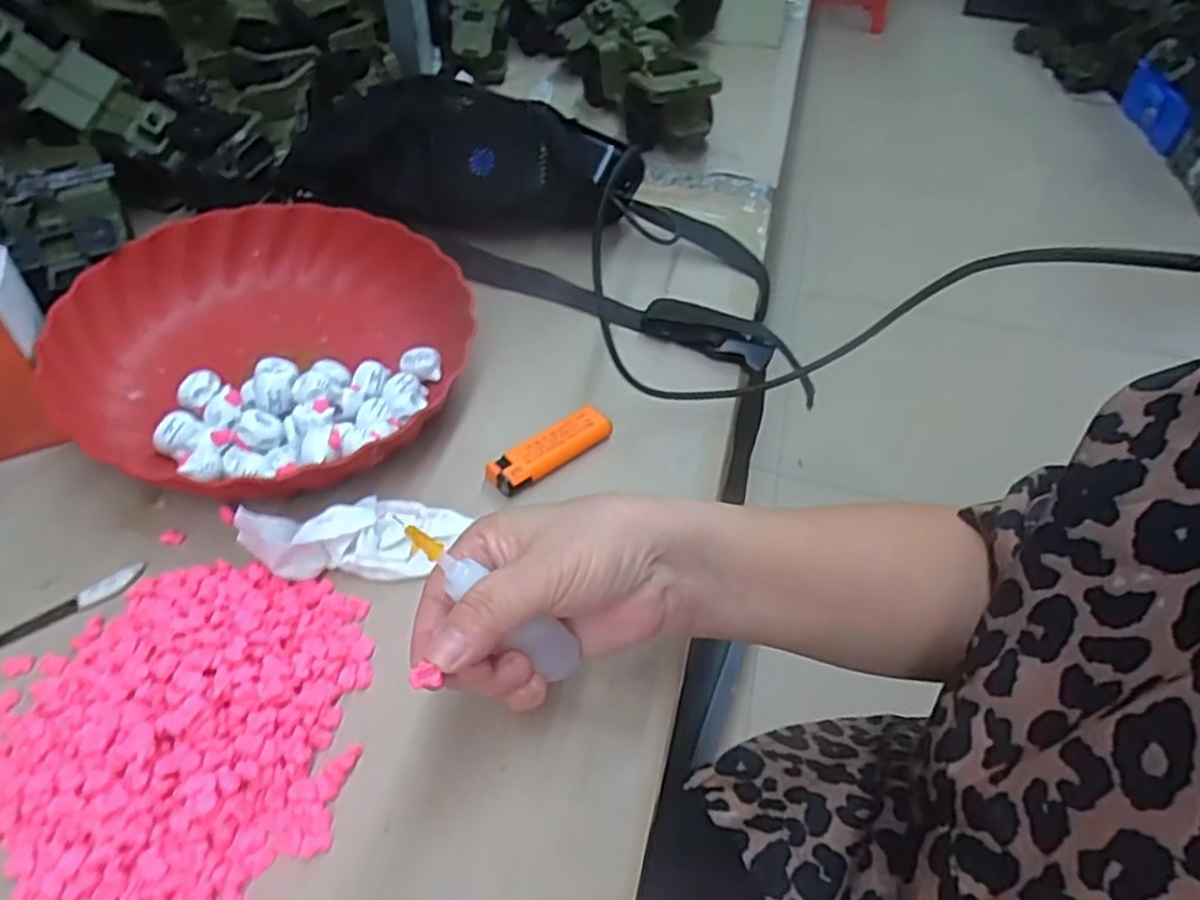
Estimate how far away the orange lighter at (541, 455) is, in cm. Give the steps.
Edge pixels: (491, 484), (606, 416)
Actual size: about 7.8 cm
Size in the image = sqrt((606 - 491)^2 + (484 - 416)^2) = 134 px
Focal length: about 730 px
Distance = focal length * actual size / size in the image = 730 * 7.8 / 134 = 42.5 cm
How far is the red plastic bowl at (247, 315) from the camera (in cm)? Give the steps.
Edge pixels: (34, 351), (471, 351)
Actual size: about 27.8 cm
Size in the image = 471 - 34 = 437 px
Distance = focal length * actual size / size in the image = 730 * 27.8 / 437 = 46.4 cm
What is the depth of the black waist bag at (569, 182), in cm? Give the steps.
Edge pixels: (282, 178), (789, 347)
Actual size: about 39.7 cm
Size in the image = sqrt((789 - 282)^2 + (347 - 178)^2) = 534 px
Distance = focal length * actual size / size in the image = 730 * 39.7 / 534 = 54.3 cm
